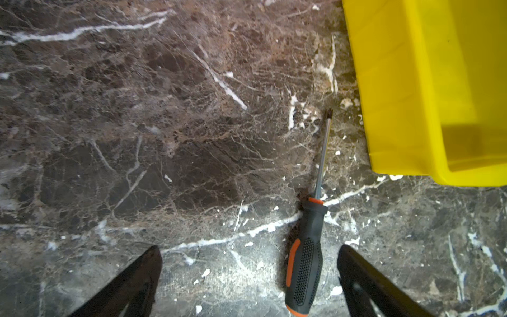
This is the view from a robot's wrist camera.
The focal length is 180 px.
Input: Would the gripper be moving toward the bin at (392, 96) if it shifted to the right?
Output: Yes
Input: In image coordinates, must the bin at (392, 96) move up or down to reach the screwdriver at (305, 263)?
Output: down
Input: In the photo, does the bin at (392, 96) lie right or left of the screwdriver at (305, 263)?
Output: right
